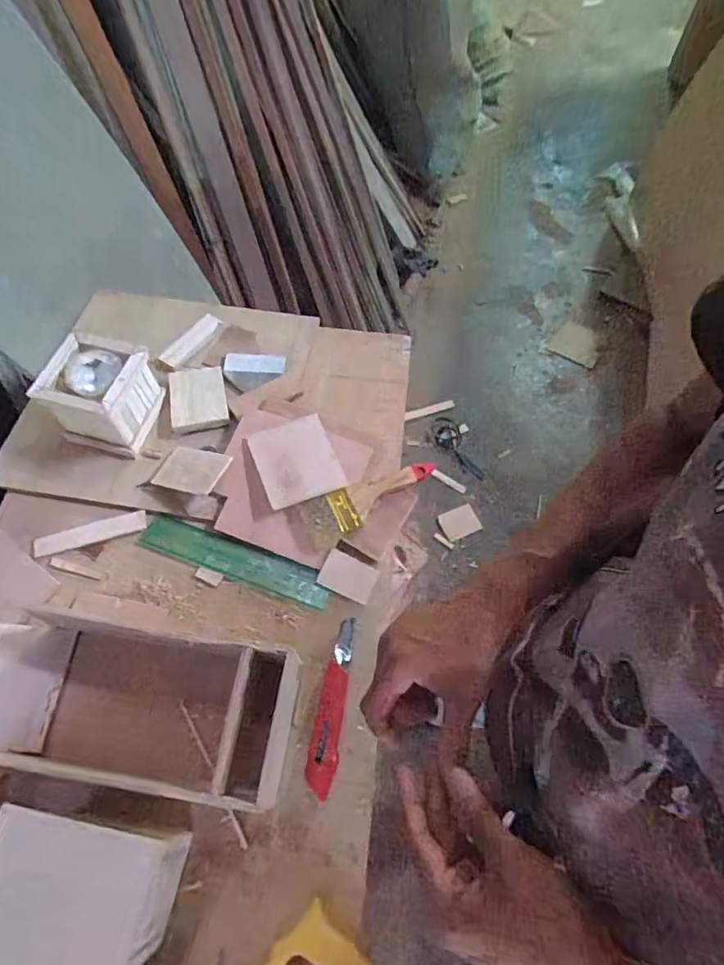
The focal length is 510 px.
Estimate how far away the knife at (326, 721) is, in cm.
57.4
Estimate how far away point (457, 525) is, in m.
1.540
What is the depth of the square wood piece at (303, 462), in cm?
68.3
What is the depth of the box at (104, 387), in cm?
70.0
